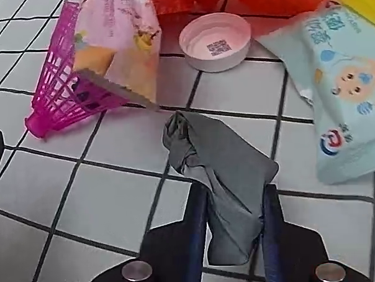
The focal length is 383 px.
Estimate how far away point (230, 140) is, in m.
0.134
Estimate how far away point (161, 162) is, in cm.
17.6
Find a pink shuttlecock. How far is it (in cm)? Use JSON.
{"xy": [68, 85], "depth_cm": 18.3}
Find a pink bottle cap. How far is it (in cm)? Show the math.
Pixel: (215, 43)
Endpoints: (179, 47), (250, 39)
Size in the image = sqrt((250 - 179)^2 + (47 - 39)^2) = 71 px
Actual size: about 4.0 cm
Distance from the camera = focal length * actual size / size in the image = 383 * 4.0 / 71 = 21.6 cm
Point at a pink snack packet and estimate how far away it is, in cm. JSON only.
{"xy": [121, 17], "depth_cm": 16.5}
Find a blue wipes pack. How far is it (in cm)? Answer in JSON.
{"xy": [372, 91], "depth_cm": 14.6}
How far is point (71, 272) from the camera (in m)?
0.146
